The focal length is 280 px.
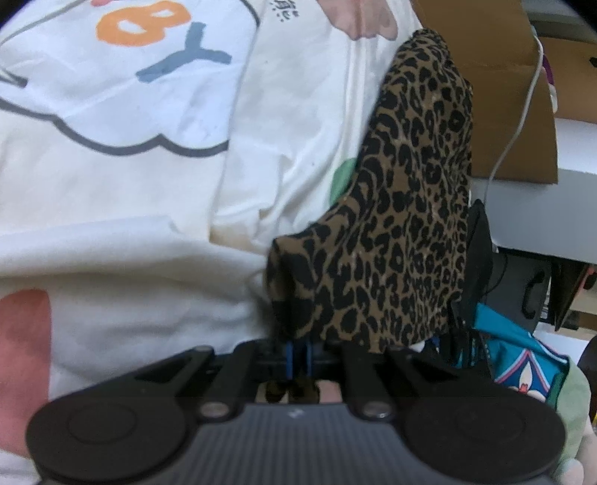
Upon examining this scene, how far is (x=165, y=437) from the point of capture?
4.5 centimetres

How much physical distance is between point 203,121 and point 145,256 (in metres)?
0.063

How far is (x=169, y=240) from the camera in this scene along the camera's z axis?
94 mm

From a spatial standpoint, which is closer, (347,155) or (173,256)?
(173,256)

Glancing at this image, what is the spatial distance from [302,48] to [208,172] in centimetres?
10.2

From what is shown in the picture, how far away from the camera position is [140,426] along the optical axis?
0.154 ft

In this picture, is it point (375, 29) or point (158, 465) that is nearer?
point (158, 465)

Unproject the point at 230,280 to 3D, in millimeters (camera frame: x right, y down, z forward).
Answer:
(-29, 9, 117)

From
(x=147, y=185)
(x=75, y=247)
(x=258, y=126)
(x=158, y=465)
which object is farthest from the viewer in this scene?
(x=258, y=126)

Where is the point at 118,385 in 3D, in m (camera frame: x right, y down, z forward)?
(-0.051, 0.036, 0.061)

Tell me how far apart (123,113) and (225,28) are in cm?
6.8

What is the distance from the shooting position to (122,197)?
3.49 inches

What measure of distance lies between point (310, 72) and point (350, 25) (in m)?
0.083

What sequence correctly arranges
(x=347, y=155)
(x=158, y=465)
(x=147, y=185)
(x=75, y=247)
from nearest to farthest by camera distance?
(x=158, y=465)
(x=75, y=247)
(x=147, y=185)
(x=347, y=155)

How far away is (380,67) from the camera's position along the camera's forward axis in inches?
7.59

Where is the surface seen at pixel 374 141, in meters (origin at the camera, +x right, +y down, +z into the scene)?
(0.054, -0.082, 0.175)

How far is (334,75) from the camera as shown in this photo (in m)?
0.154

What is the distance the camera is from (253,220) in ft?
0.399

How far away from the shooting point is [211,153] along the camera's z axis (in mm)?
110

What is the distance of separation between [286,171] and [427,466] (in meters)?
0.136

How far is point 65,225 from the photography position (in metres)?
0.072

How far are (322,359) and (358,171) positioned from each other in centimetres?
12.2
